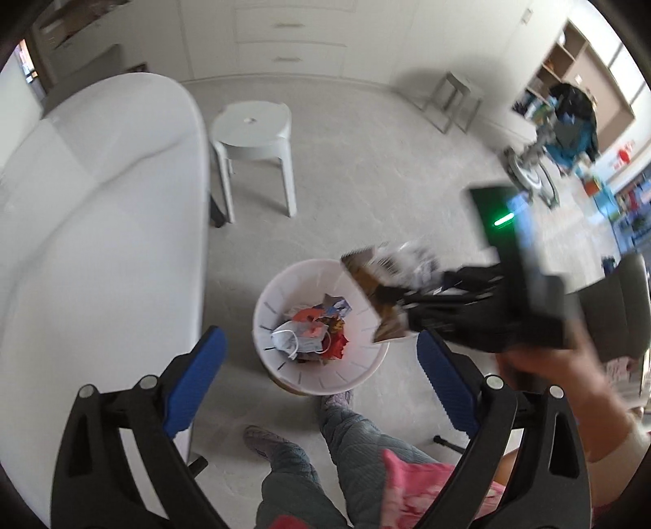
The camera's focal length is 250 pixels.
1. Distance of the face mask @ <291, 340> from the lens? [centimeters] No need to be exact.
56 centimeters
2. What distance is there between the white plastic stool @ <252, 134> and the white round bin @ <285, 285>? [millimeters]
526 millimeters
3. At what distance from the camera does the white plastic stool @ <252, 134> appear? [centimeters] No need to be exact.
71 centimeters
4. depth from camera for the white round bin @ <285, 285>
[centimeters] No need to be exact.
52 centimeters
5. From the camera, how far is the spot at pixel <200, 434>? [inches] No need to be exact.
29 inches
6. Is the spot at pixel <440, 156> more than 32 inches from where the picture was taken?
Yes
